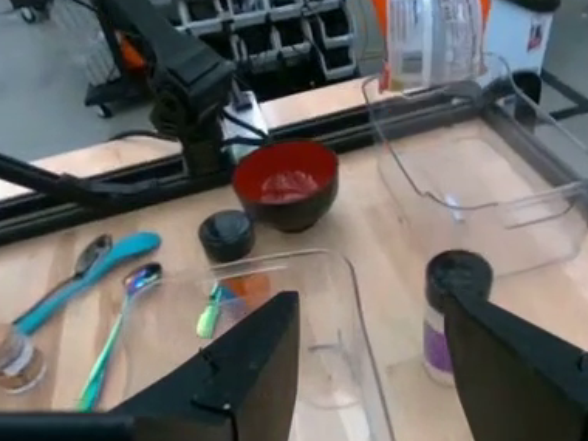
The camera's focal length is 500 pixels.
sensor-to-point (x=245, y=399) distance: 0.06 m
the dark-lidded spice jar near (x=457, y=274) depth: 0.33 m
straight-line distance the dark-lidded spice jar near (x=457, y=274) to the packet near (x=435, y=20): 0.23 m
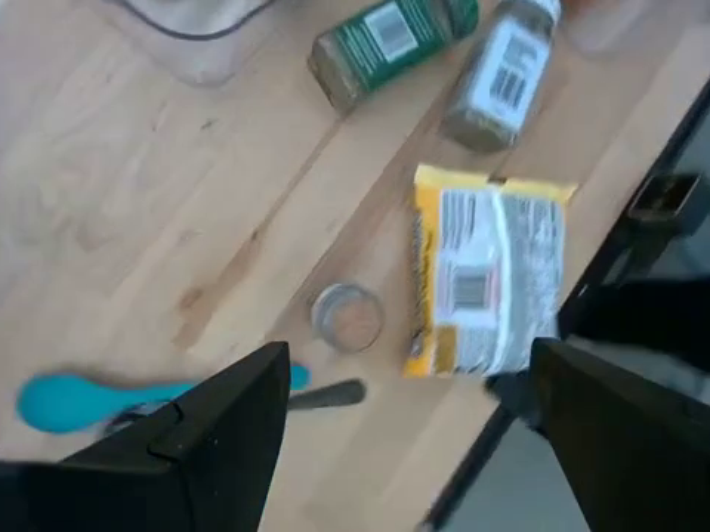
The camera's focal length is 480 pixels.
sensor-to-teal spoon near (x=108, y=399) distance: 0.29 m
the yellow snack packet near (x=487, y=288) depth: 0.32 m
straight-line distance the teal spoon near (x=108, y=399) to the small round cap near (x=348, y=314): 0.15 m
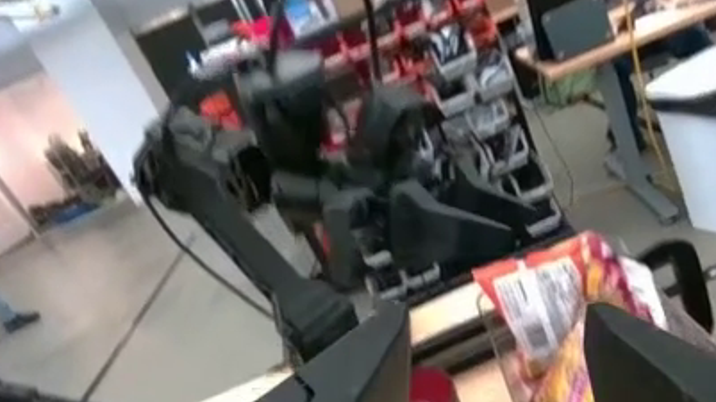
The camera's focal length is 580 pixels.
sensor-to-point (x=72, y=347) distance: 3.87 m
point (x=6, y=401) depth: 0.66 m
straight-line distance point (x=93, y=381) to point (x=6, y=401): 2.88 m
